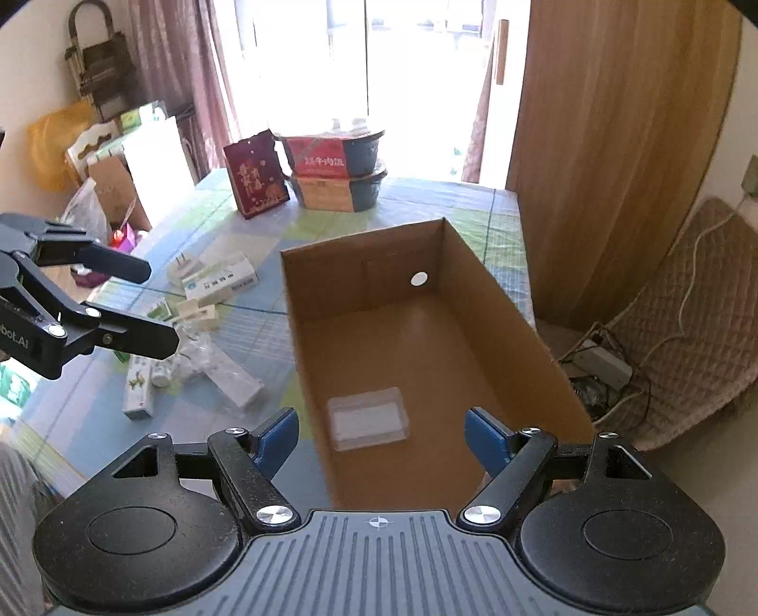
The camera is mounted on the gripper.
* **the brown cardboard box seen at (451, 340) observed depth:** 18.4 inches
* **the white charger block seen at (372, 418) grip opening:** 3.4 inches
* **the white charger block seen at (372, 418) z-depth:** 15.5 inches
